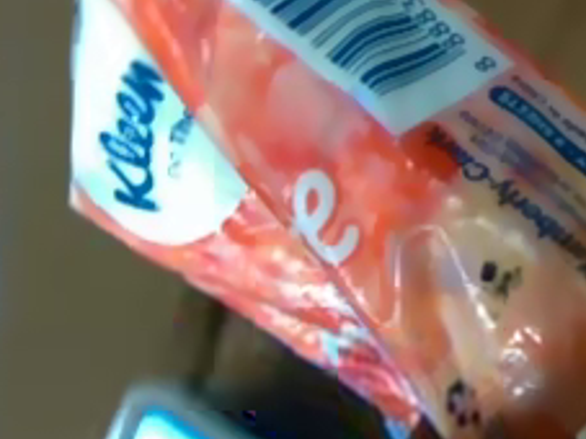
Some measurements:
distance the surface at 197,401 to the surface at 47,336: 7 cm
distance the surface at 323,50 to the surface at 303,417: 34 cm
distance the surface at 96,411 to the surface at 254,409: 7 cm
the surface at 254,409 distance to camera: 44 cm
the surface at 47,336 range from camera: 41 cm
